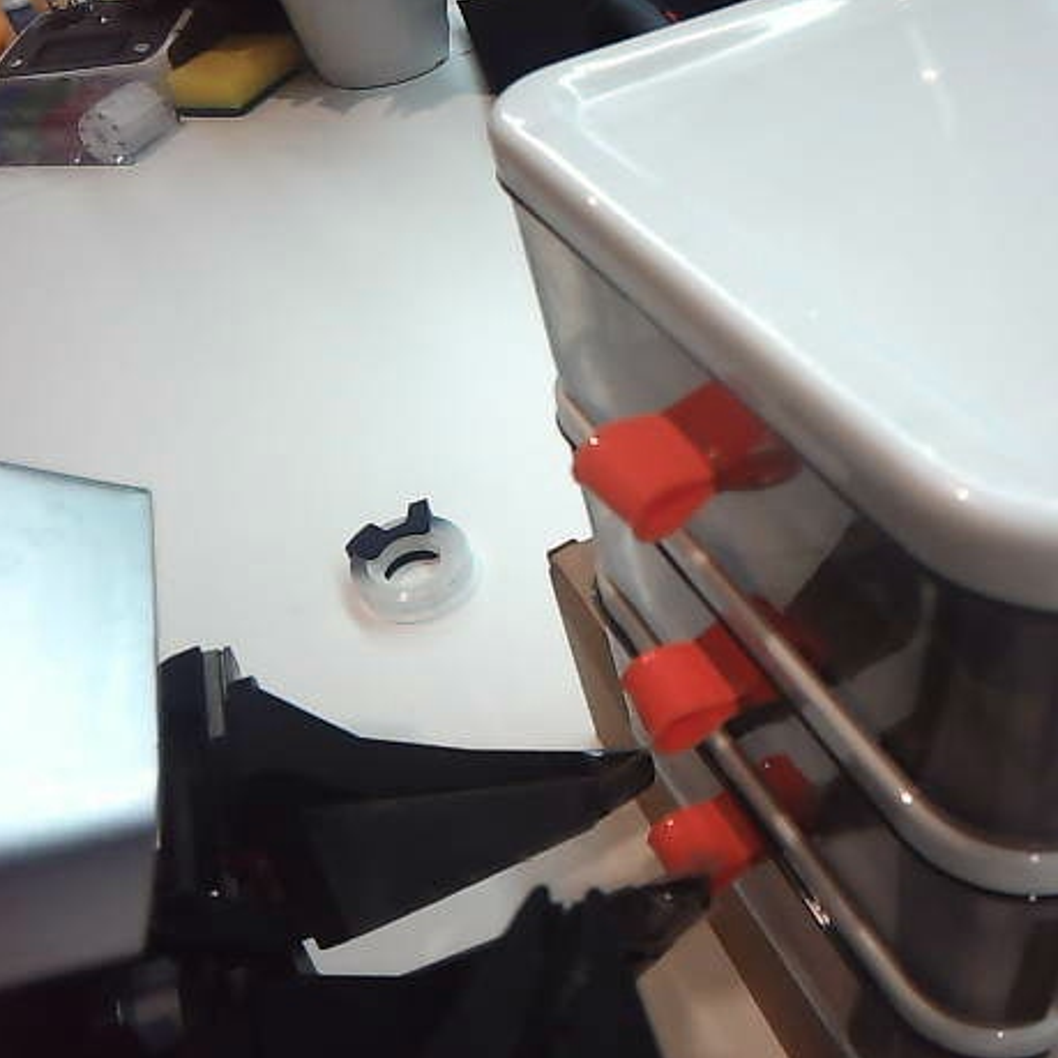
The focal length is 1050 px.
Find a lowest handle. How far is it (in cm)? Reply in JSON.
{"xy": [706, 842], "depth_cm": 19.8}
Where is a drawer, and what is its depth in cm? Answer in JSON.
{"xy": [1001, 296], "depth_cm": 10.5}
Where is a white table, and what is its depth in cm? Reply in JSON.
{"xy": [194, 346], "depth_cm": 60.0}
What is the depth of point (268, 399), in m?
0.552
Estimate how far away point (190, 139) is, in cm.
83.3
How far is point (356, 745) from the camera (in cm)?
20.4
